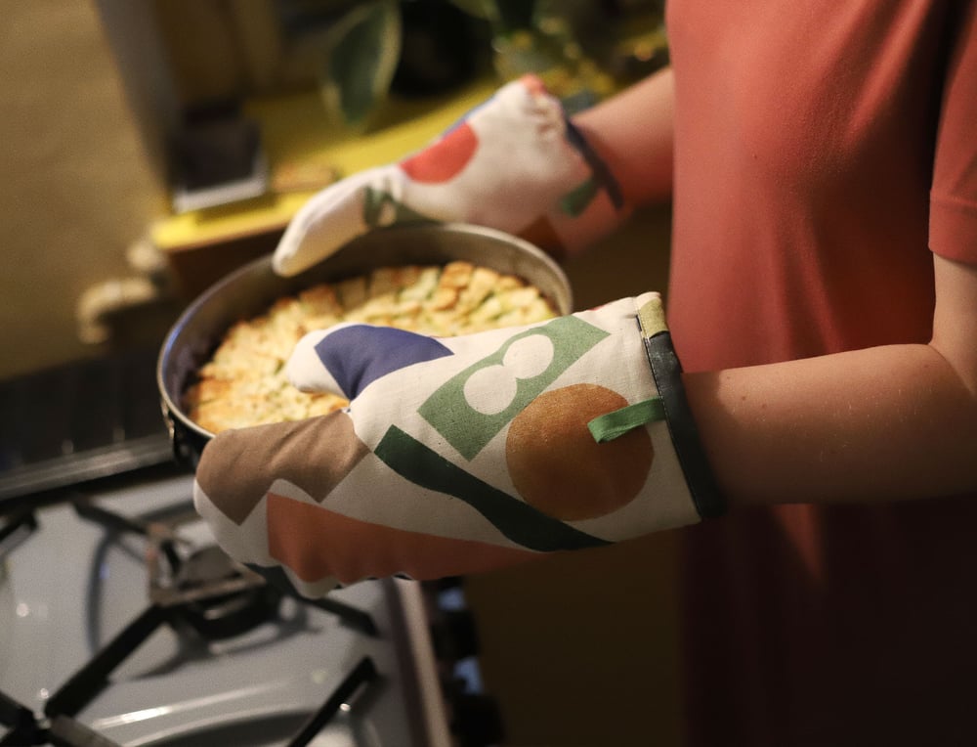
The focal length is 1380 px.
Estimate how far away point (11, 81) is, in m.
1.207
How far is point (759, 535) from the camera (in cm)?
96.6
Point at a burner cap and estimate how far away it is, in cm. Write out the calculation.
Pixel: (222, 594)
Endpoints: (174, 574), (275, 617)
Apparent span = √((275 - 174)² + (617 - 574)²) = 110 px
True span ≈ 7.1 cm
Distance from the camera = focal length × true span / apparent span = 1380 × 7.1 / 110 = 89.1 cm
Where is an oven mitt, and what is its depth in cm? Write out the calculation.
Pixel: (464, 450)
Endpoints: (194, 497), (687, 411)
Apparent span = √((687 - 194)² + (497 - 411)²) = 500 px
True span ≈ 26.3 cm
Distance from the camera = focal length × true span / apparent span = 1380 × 26.3 / 500 = 72.6 cm
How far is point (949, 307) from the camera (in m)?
0.708
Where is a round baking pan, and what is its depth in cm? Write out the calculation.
Pixel: (335, 267)
Endpoints: (156, 367), (517, 238)
Apparent span = √((517 - 156)² + (367 - 238)²) = 383 px
True span ≈ 27.4 cm
Distance from the camera = focal length × true span / apparent span = 1380 × 27.4 / 383 = 98.7 cm
